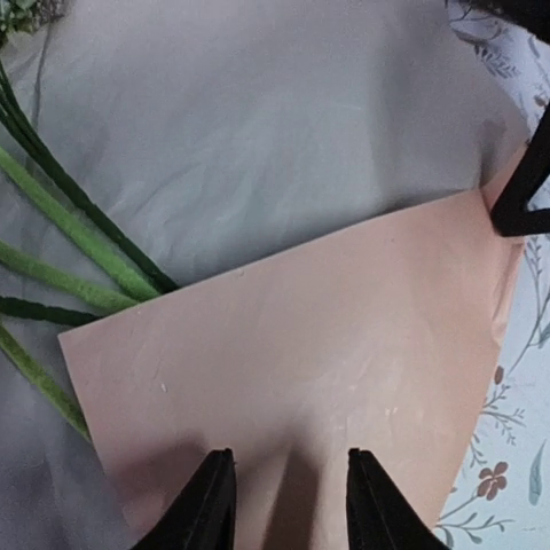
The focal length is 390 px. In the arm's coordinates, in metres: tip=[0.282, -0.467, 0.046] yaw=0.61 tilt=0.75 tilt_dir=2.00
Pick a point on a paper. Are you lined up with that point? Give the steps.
Paper: at (305, 367)
Spot straight below the gripper: (276, 448)
Offset right in the picture ≈ 0.010 m
Offset up in the picture ≈ 0.028 m
Picture right, in the arm's axes = (cos(yaw), sin(yaw)) = (cos(0.61), sin(0.61)) = (0.820, 0.573)
Picture up, in the arm's axes = (-sin(yaw), cos(yaw)) = (-0.573, 0.820)
Move = offset right × picture right + offset up × picture up = 0.010 × (0.820, 0.573) + 0.028 × (-0.573, 0.820) = (-0.008, 0.029) m
Goal = tip + move = (0.282, -0.467) + (-0.008, 0.029) = (0.274, -0.438) m
Length of the move = √((-0.008)² + 0.029²) = 0.030 m
Lined up (within 0.02 m)? 0.030 ≥ 0.02, so no
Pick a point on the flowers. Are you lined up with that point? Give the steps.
Flowers: at (67, 214)
Spot straight below the gripper: (276, 448)
Offset right in the picture ≈ -0.086 m
Offset up in the picture ≈ 0.086 m
Picture right, in the arm's axes = (cos(yaw), sin(yaw)) = (cos(0.61), sin(0.61)) = (0.820, 0.573)
Picture up, in the arm's axes = (-sin(yaw), cos(yaw)) = (-0.573, 0.820)
Move = offset right × picture right + offset up × picture up = -0.086 × (0.820, 0.573) + 0.086 × (-0.573, 0.820) = (-0.120, 0.021) m
Goal = tip + move = (0.282, -0.467) + (-0.120, 0.021) = (0.162, -0.446) m
Length of the move = √((-0.120)² + 0.021²) = 0.122 m
Lined up (within 0.02 m)? 0.122 ≥ 0.02, so no
